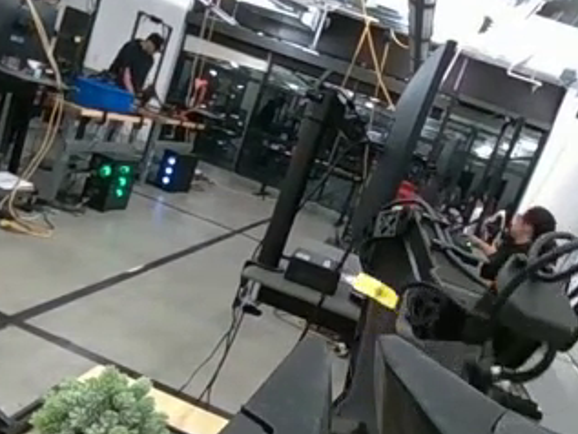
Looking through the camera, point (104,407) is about 0.58 m away.
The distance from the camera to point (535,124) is 5.07 m.
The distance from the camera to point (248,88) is 5.56 m.
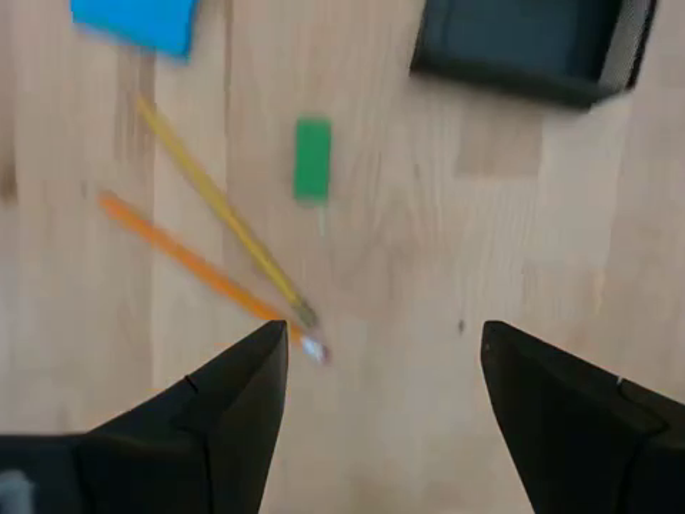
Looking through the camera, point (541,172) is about 0.27 m away.
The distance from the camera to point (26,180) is 0.30 m.
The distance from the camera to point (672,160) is 0.27 m.
